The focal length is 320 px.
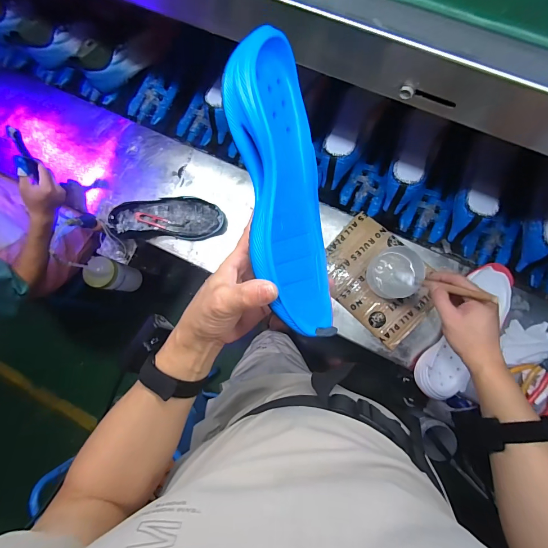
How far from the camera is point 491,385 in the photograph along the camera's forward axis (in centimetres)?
39.4

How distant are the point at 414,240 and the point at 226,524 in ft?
2.14

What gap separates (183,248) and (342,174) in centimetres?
38.2

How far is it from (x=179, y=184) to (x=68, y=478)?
1.911ft

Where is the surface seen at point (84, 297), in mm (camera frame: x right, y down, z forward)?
(-764, 94, 1289)

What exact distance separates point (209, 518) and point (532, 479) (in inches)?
13.81

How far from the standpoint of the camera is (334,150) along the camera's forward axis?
0.63 meters

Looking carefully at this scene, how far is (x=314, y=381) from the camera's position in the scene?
40.3 cm

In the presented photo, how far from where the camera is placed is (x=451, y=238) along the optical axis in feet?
2.21

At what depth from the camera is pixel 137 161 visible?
76.3 centimetres

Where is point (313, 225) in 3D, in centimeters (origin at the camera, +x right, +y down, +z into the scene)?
(4.3, -5.3, 35.0)

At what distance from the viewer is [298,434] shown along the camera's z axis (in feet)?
1.01

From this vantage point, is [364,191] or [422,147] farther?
[364,191]

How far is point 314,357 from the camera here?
4.878ft

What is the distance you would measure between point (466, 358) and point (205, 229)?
0.54m

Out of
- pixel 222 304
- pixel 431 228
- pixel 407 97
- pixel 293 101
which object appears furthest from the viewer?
pixel 431 228

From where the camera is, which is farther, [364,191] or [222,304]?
[364,191]

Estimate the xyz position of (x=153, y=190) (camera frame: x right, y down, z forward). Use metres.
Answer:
(-0.279, -0.194, 0.745)

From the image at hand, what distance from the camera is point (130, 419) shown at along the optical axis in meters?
0.35

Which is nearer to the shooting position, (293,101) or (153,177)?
(293,101)

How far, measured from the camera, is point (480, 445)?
40.7 cm

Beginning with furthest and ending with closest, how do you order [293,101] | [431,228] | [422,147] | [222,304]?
[431,228] → [422,147] → [293,101] → [222,304]

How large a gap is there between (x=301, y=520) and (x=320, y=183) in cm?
62.7
